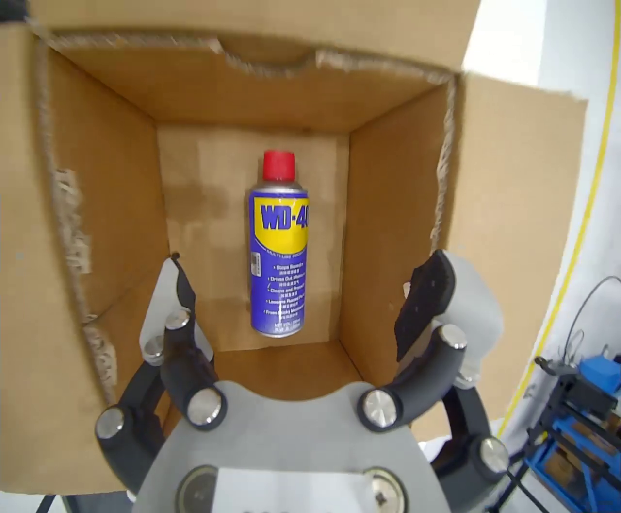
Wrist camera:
How wide is the red cap seen at (279,164), so I know how far to open the claw (millimetres)? Number only. 30
open gripper how much for the cylindrical spray can seen at (279,203) (millimetres)? Number only. 57
Need to know how long the cylindrical spray can seen at (279,203) is before moving on. [millimetres] Number only. 191
